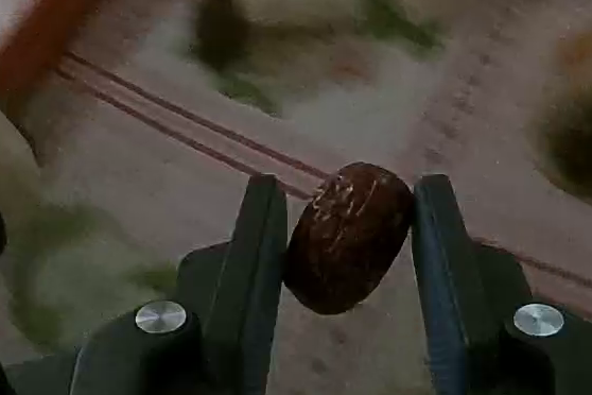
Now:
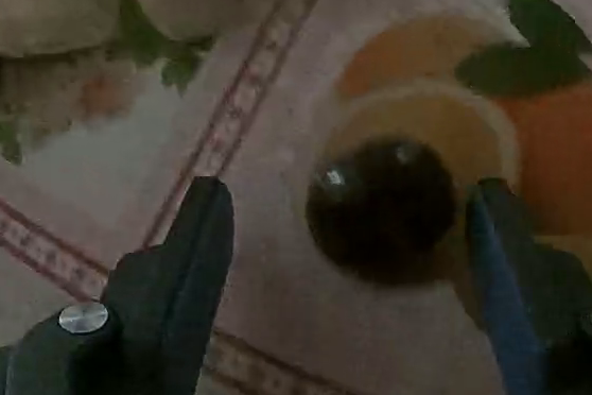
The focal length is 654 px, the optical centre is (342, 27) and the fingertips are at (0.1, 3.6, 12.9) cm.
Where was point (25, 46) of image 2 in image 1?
[287, 19]
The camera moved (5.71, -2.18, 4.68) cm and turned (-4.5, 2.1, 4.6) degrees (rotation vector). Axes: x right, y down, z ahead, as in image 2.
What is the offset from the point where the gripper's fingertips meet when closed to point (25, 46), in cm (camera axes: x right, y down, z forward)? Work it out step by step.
Same point in image 1: (287, 19)
Lens distortion: too large to triangulate
Depth by eye ≈ 15.5 cm
Right of the camera ≈ -8.2 cm
Down from the camera ≈ 0.5 cm
From the fingertips = (right, down, depth) - fingertips = (-8.2, 0.5, 15.5) - (0.1, 3.6, 12.9) = (-8.3, -3.1, 2.6) cm
Between the fingers? no
